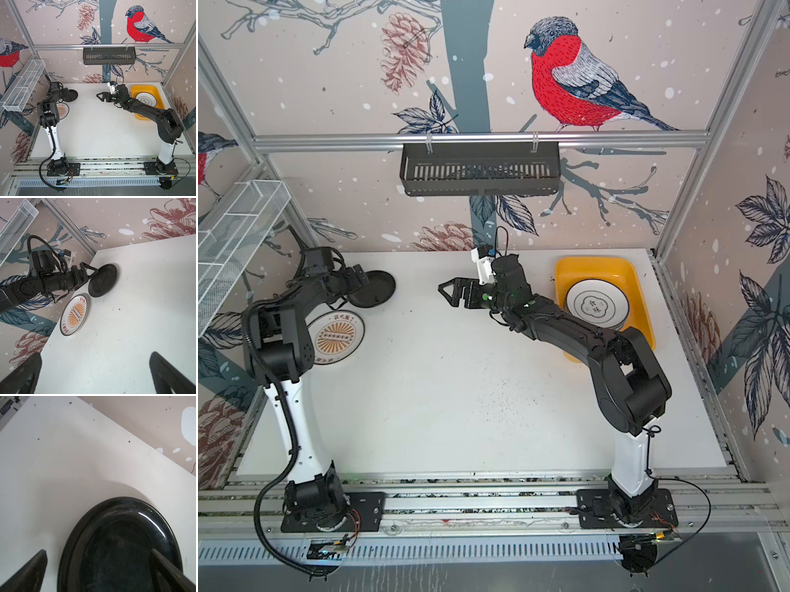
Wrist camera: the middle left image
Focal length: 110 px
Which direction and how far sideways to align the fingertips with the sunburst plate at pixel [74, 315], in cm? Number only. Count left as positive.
9.1

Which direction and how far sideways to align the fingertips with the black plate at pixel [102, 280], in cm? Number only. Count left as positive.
-3.6

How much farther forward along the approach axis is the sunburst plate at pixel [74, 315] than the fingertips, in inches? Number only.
13.5

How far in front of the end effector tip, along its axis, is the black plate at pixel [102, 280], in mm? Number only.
375

